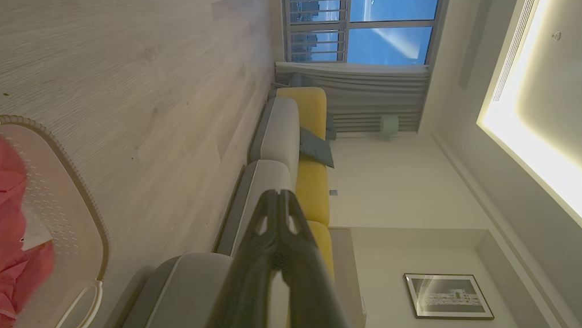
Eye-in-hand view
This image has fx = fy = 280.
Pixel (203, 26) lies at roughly 51.2 in from the camera.
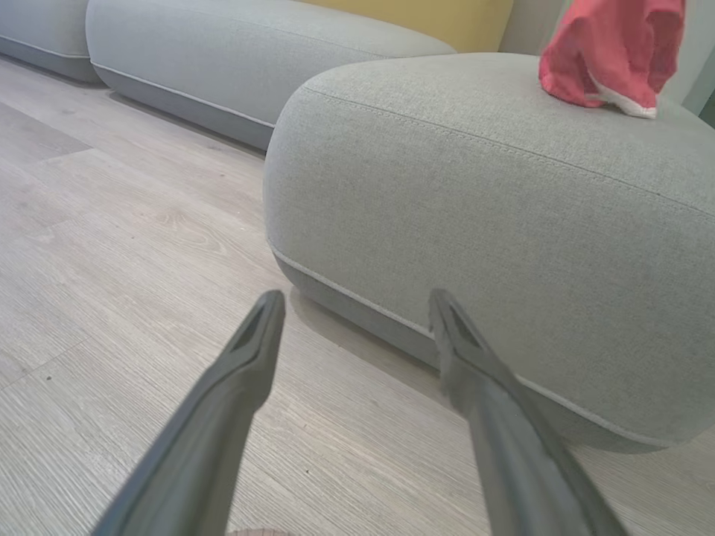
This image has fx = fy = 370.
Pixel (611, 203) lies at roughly 11.9 in from the camera.
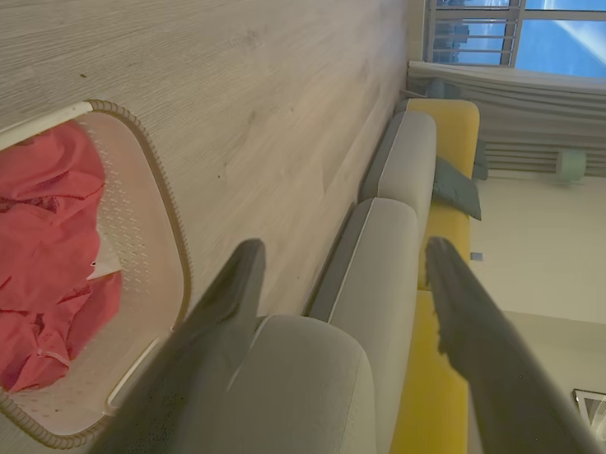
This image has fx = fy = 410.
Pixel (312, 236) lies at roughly 59.1 in from the camera.
